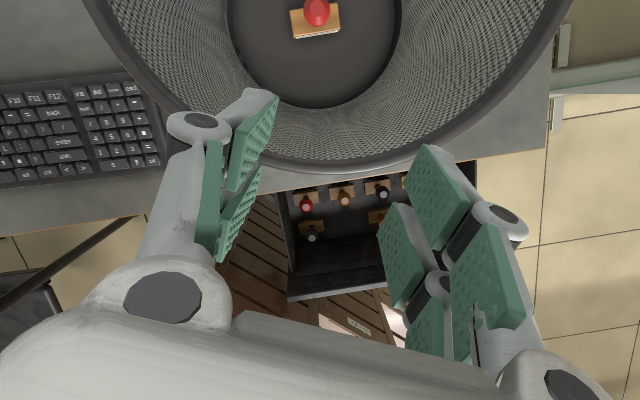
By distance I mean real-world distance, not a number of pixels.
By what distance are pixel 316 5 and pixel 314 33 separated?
0.062 m

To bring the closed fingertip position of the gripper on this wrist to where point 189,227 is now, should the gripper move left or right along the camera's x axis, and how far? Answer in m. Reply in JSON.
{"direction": "left", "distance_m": 0.026}

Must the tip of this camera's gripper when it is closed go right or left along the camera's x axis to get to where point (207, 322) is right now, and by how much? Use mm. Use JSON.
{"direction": "left", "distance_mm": 18}

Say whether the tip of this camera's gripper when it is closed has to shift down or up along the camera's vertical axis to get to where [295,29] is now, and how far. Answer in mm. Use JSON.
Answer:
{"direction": "up", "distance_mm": 208}

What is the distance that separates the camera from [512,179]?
130.8 cm

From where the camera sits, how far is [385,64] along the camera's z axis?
0.423 metres

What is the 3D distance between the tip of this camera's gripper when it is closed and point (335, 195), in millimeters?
618

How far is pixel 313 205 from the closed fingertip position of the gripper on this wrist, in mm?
645

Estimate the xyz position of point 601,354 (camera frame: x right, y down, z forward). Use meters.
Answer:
(1.442, 0.792, 1.644)

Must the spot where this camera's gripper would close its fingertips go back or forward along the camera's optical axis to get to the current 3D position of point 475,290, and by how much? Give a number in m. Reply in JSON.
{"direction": "back", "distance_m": 0.055}

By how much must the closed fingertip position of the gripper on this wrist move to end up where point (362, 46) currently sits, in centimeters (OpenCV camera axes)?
(5.2, -20.1, 29.9)

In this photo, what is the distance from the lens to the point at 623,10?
1.123 m

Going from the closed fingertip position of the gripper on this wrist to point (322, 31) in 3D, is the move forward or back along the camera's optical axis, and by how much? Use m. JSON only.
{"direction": "forward", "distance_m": 0.273}

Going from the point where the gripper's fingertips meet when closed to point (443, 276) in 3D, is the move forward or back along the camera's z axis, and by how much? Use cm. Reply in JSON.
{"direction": "back", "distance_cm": 2.0}

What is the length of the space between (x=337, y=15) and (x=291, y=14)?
5.7cm

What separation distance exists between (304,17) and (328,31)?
56 mm

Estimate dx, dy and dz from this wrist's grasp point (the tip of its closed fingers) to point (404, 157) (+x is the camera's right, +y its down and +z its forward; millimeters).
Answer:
(44, -21, 57)

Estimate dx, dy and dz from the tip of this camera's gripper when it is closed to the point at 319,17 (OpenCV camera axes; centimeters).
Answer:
(-0.6, -19.3, 21.7)

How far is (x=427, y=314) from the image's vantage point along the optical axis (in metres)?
0.098

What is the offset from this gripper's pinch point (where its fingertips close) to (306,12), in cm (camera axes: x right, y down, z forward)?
(-2.0, -19.9, 21.8)
